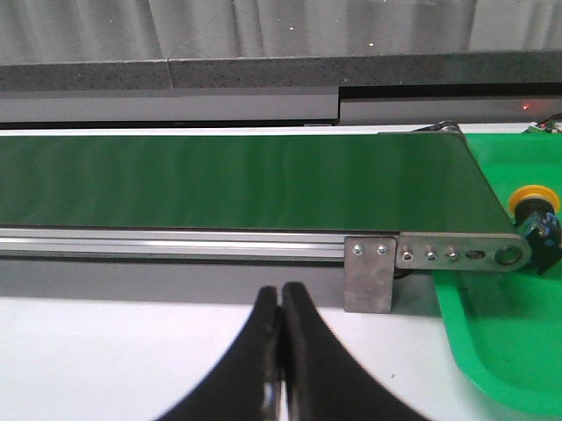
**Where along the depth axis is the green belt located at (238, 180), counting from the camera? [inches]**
The green belt located at (238, 180) sits about 13.9 inches away.

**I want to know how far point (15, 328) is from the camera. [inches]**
12.9 inches, roughly.

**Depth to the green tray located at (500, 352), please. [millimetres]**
Roughly 283 millimetres.

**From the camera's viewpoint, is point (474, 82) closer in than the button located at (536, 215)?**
no

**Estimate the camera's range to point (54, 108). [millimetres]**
Close to 630 millimetres.

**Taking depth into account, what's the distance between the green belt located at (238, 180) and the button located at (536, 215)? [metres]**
About 0.233 metres apart.

